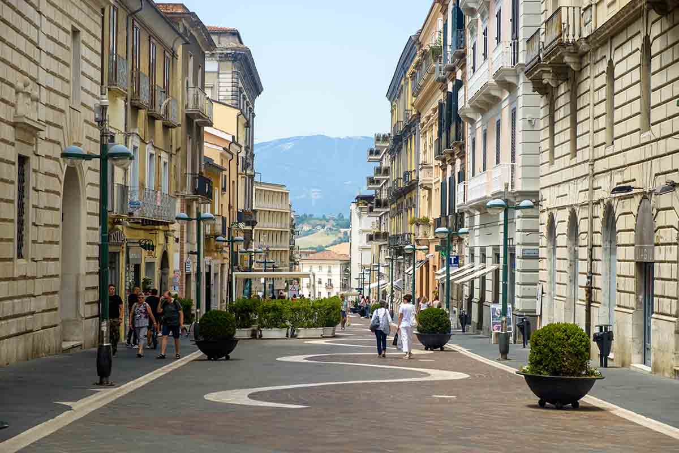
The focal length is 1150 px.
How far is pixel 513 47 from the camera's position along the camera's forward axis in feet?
122

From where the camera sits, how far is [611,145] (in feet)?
86.3

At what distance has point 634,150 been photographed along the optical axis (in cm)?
2430

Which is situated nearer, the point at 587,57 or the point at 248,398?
the point at 248,398

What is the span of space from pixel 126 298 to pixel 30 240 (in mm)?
13413

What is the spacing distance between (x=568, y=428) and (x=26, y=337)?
1373 centimetres

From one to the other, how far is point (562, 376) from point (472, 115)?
3051cm

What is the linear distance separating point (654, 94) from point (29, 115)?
41.9 feet

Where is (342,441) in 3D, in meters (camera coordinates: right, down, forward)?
(0.04, 2.43, 13.02)

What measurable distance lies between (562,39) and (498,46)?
10.5 m

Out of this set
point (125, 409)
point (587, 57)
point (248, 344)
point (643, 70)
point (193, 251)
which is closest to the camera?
point (125, 409)

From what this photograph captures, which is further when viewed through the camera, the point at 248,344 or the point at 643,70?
the point at 248,344

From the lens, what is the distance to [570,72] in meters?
29.8

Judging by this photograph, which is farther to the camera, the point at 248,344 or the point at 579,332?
the point at 248,344

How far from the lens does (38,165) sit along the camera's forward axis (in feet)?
83.1

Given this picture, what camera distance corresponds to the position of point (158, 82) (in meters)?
42.8

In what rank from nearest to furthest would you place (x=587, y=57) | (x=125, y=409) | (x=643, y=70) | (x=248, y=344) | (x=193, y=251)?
(x=125, y=409), (x=643, y=70), (x=587, y=57), (x=248, y=344), (x=193, y=251)

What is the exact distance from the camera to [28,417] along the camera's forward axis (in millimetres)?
14734

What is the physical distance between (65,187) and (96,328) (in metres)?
4.22

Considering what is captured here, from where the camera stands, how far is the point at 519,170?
36.8 metres

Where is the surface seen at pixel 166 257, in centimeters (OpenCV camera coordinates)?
(-688, 125, 4578)

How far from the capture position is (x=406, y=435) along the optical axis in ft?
45.0

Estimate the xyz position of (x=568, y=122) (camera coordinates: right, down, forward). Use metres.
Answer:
(5.96, -2.72, 30.06)
